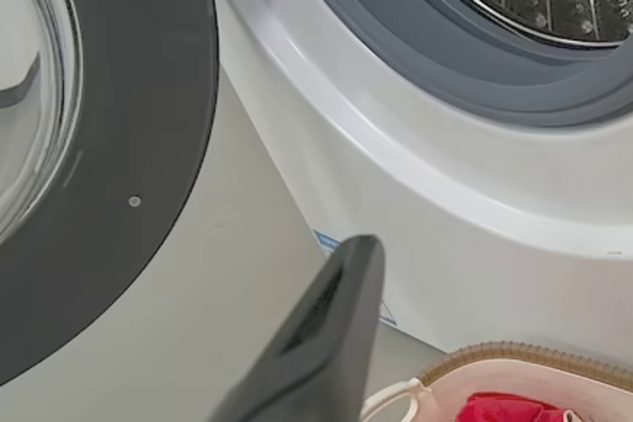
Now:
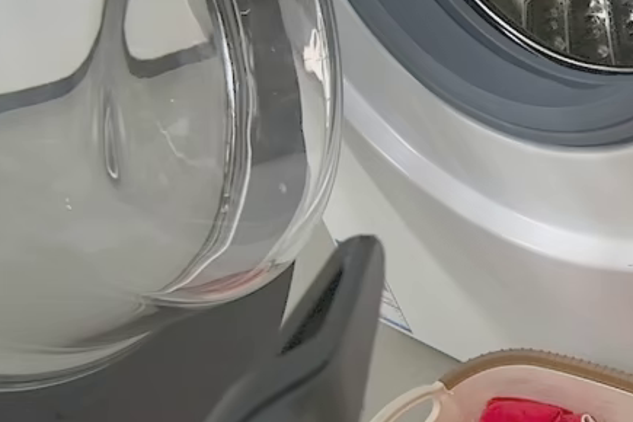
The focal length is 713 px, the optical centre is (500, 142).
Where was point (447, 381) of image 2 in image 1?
[424, 378]
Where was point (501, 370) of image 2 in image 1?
[481, 364]
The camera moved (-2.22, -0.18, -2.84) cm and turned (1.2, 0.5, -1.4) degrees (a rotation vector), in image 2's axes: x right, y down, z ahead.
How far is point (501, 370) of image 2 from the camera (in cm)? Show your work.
Same point in image 1: (481, 364)
Lens distortion: small
Corrected for the turn = (481, 364) rotated by (-1.2, -0.5, 1.4) degrees = (469, 380)
Parallax in x = 469 - 501 = -32 px
Pixels from centre = 469 - 500 = -31 px
Depth = (focal length * move right - pixels from centre * move ahead) / parallax = (713 * (-2.22) - (-31) * (-2.84)) / (-32) = (-1582.86 - 88.04) / (-32) = -1670.9 / (-32) = 52.2 cm
